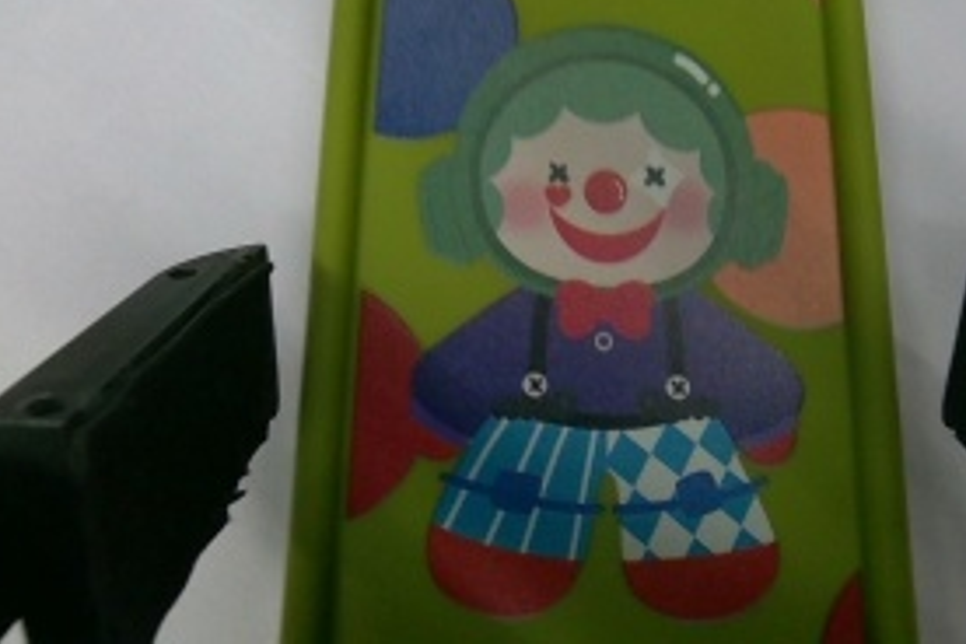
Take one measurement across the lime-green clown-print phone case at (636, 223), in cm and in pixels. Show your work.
Physical size: about 7.3 cm
Edges: (320, 223), (876, 223)
Size in pixels = 876 - 320 = 556 px
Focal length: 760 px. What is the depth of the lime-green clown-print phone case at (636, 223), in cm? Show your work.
Distance = focal length * physical size / size in pixels = 760 * 7.3 / 556 = 10.0 cm
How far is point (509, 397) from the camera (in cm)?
9.6
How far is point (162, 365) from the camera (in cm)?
6.3
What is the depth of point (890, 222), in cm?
11.0
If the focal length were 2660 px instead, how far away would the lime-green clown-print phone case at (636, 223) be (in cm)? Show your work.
Distance = focal length * physical size / size in pixels = 2660 * 7.3 / 556 = 34.9 cm
